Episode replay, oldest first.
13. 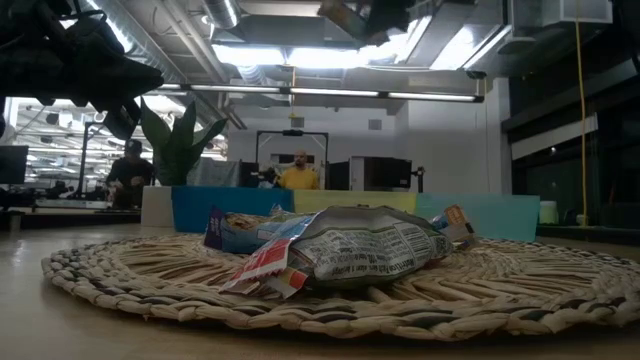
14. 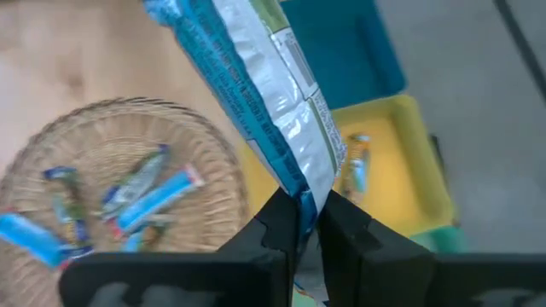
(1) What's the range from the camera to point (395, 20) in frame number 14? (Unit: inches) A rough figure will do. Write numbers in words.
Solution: fifty-nine inches
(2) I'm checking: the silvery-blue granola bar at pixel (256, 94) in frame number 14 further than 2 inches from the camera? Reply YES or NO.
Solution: YES
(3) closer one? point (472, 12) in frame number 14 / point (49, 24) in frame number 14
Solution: point (49, 24) in frame number 14
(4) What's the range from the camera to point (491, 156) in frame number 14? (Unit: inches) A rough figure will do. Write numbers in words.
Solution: fifty-two inches
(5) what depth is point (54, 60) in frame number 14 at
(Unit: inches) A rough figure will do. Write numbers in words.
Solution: eighteen inches
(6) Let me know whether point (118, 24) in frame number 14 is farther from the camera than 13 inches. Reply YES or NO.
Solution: YES
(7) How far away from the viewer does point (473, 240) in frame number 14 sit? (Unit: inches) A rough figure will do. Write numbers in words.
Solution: forty-eight inches
